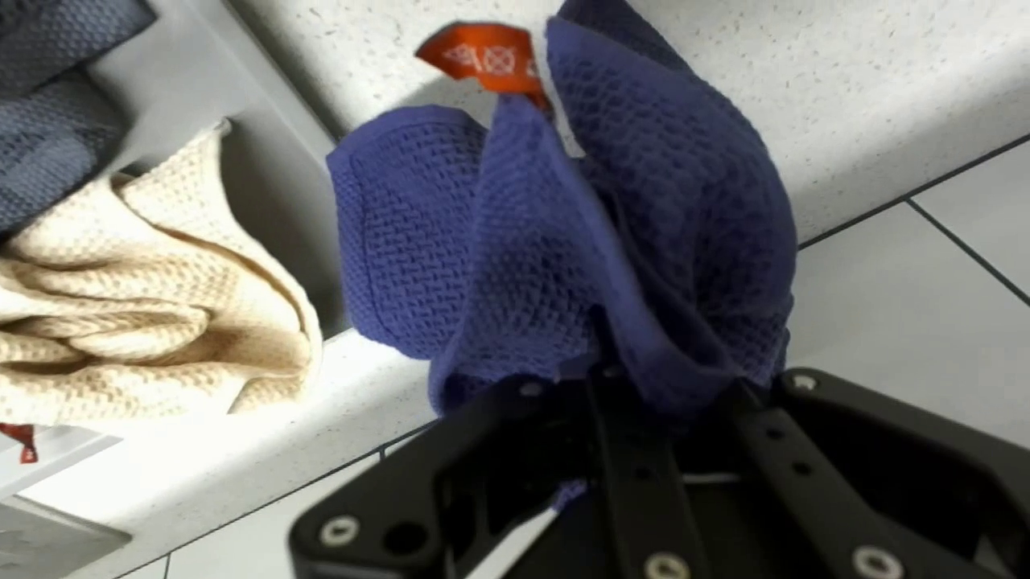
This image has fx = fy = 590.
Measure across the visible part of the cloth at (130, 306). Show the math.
Physical size: about 10.3 cm
Opposite edges: (78, 191), (179, 415)
Size in the image = sqrt((179 - 78)^2 + (415 - 191)^2) = 246 px
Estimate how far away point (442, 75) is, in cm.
25.6
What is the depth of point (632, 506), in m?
0.079
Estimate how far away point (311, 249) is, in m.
0.297
